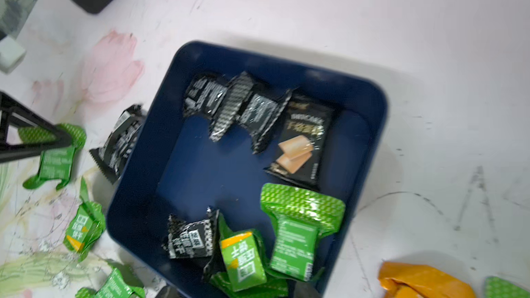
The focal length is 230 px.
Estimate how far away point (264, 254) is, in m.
0.204
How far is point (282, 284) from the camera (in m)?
0.199
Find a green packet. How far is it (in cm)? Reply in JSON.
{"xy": [306, 214], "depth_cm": 19.1}
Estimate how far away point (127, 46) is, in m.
0.323
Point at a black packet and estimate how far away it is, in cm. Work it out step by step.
Position in the image: (308, 115)
Opposite edges: (290, 183), (319, 101)
Apparent span = sqrt((319 - 290)^2 + (183 - 101)^2) = 87 px
Actual span: about 7.4 cm
Depth = focal length * actual span / apparent span = 230 * 7.4 / 87 = 19.6 cm
